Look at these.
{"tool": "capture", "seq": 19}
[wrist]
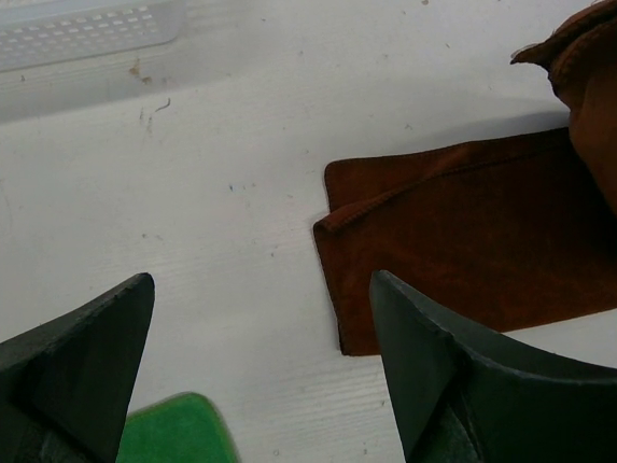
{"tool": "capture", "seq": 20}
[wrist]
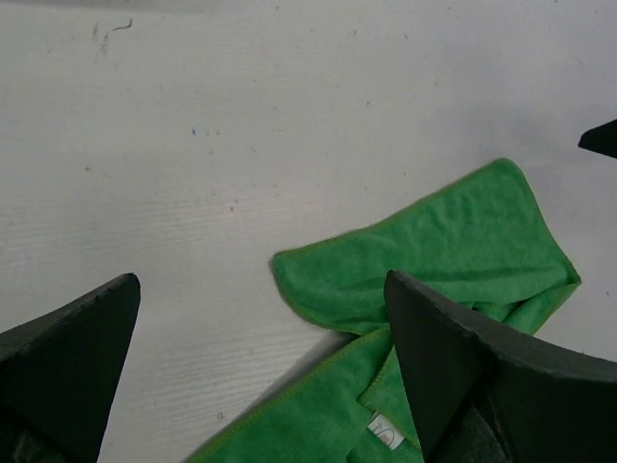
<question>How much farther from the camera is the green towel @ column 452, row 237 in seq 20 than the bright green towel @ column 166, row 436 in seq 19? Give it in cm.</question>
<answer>8.0</answer>
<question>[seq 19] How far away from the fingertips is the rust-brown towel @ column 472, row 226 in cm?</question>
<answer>24.8</answer>
